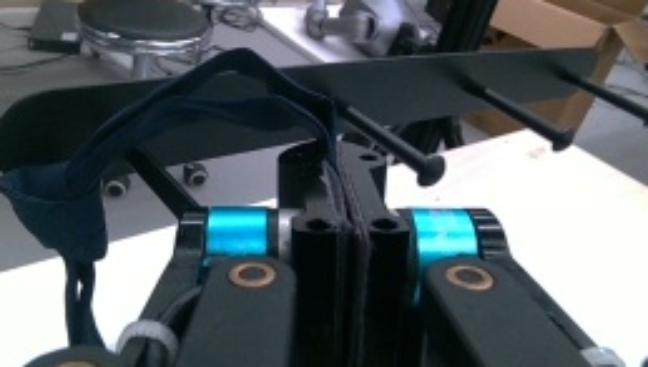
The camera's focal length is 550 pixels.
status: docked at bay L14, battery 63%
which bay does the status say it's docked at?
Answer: bay L14
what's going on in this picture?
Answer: a black gripper with bright blue parts is holding a dark navy fabric strap in front of a black bar with pegs sticking out of it.
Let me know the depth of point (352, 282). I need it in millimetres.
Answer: I'd estimate 86 mm.
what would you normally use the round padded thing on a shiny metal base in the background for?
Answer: it's a stool, so it's for sitting on.
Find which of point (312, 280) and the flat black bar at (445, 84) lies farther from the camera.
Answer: The flat black bar at (445, 84), by depth.
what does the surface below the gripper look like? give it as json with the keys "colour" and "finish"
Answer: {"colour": "pale, almost white", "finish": "plain"}
